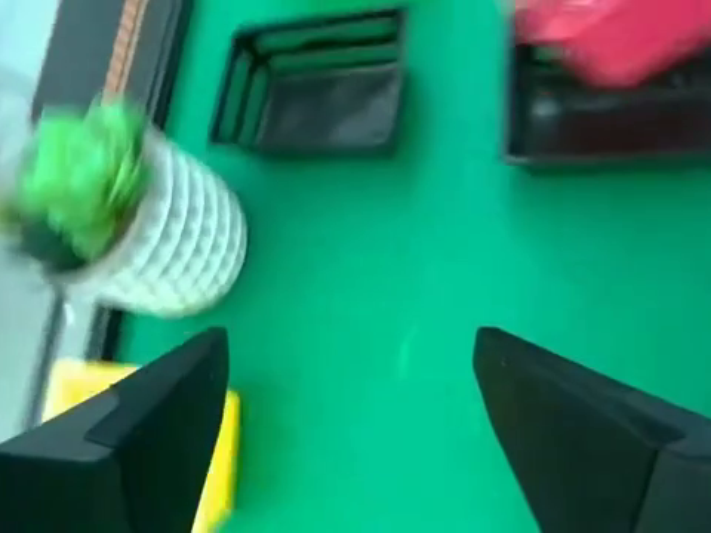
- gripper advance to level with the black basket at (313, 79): 36.0cm
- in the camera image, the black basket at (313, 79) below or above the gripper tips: above
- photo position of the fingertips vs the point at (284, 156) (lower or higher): lower
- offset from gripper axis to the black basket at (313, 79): left 0.5cm / up 7.0cm
